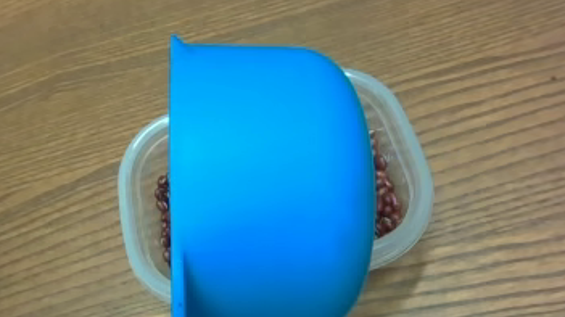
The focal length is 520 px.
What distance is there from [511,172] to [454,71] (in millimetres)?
82

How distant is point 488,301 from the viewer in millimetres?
307

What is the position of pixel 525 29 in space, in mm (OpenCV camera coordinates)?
(162, -86, 393)

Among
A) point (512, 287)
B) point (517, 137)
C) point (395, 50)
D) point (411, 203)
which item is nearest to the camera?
point (411, 203)

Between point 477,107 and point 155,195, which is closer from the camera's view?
point 155,195

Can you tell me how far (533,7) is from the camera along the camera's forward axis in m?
0.40

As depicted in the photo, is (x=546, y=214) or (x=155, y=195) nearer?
(x=155, y=195)

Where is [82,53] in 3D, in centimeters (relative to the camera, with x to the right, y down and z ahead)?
(-17.0, -9.0, 43.2)

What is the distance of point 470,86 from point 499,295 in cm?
14.2

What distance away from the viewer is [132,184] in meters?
0.28

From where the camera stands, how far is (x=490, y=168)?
1.136 feet

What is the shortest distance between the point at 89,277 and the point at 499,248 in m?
0.26

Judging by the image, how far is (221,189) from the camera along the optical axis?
3.19 inches

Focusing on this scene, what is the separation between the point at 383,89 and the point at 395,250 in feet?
0.29

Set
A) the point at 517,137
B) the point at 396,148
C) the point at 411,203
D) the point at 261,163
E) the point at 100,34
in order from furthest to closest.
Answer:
the point at 100,34 > the point at 517,137 > the point at 396,148 > the point at 411,203 > the point at 261,163

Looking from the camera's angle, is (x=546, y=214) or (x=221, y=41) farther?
(x=221, y=41)

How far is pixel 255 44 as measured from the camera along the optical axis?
41.5 centimetres

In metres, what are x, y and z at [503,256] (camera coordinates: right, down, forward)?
(0.125, 0.057, 0.318)

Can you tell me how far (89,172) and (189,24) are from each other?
14.9 centimetres

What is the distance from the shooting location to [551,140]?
350 millimetres

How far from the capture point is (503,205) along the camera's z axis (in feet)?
1.09

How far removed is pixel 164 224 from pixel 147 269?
5.0 centimetres

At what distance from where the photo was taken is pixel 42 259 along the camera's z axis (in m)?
0.34
